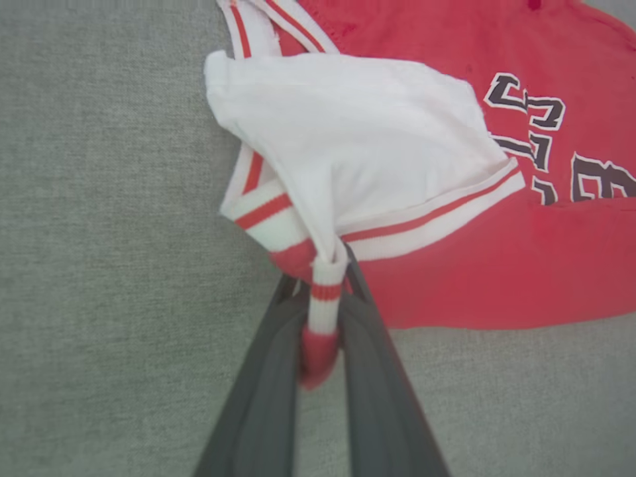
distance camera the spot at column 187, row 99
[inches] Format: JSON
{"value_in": 5.9}
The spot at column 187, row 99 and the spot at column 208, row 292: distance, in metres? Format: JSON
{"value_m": 0.088}
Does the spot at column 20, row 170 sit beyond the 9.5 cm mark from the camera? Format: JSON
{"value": true}
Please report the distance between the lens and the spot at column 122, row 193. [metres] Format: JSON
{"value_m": 0.138}
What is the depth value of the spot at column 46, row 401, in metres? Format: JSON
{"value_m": 0.122}
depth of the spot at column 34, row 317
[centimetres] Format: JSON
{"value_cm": 12.5}
